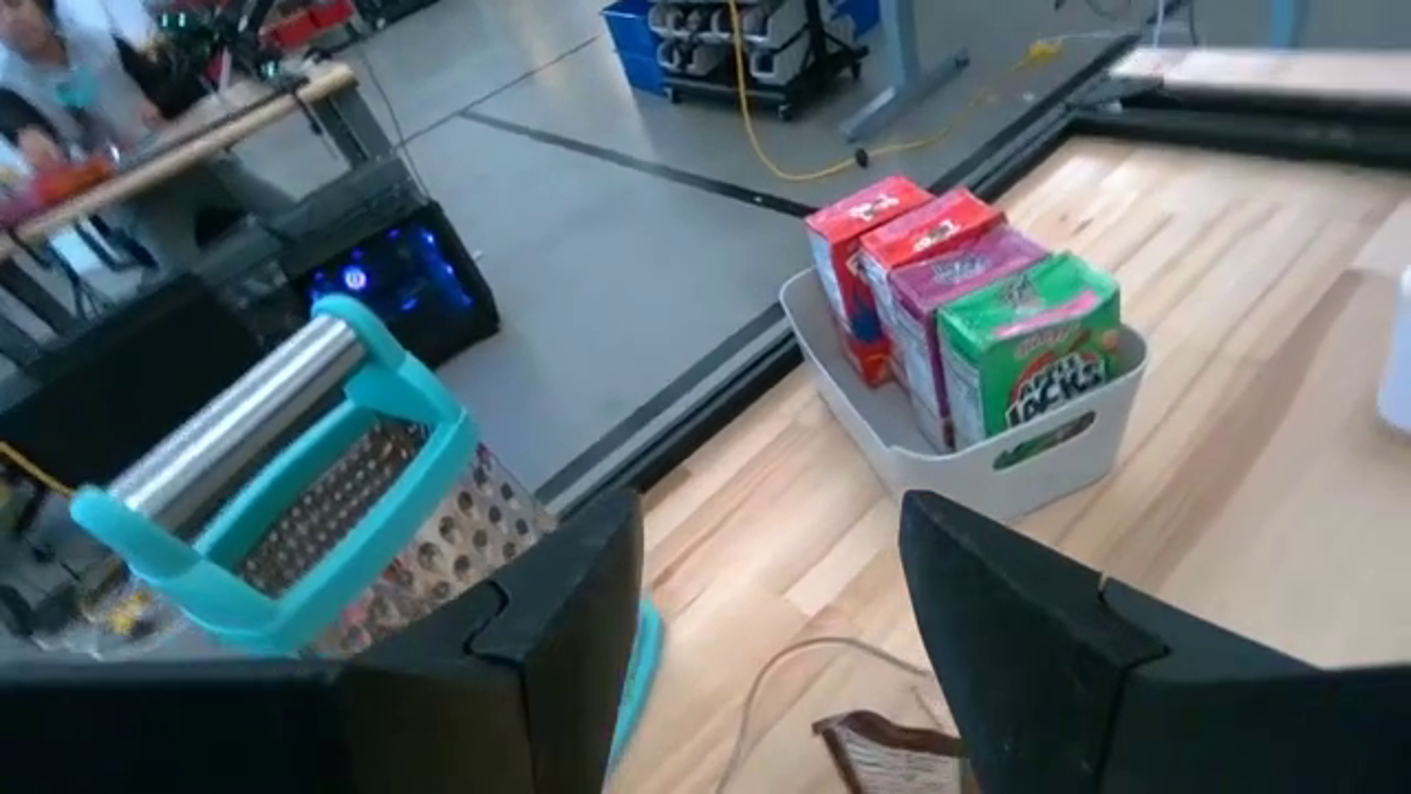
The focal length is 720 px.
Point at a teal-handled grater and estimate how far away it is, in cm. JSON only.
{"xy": [267, 514], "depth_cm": 29.4}
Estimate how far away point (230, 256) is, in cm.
211.0
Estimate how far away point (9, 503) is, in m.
2.26
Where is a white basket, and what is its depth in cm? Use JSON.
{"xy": [1006, 492], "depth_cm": 37.4}
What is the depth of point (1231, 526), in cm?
35.6
